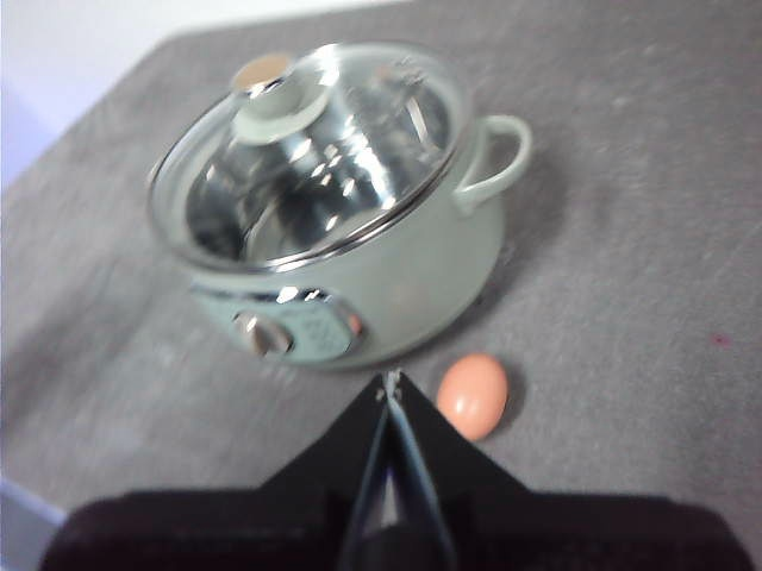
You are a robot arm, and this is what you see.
Q: Is the egg found on the right side of the jaws from the camera's view? Answer yes or no.
A: yes
Q: Is the egg beyond where the jaws end up after a 10 cm advance along their pointing direction? Answer yes or no.
A: yes
Q: How far should the fingers shift up or down, in the wrist frame, to be in line with the egg?
A: down 11.2 cm
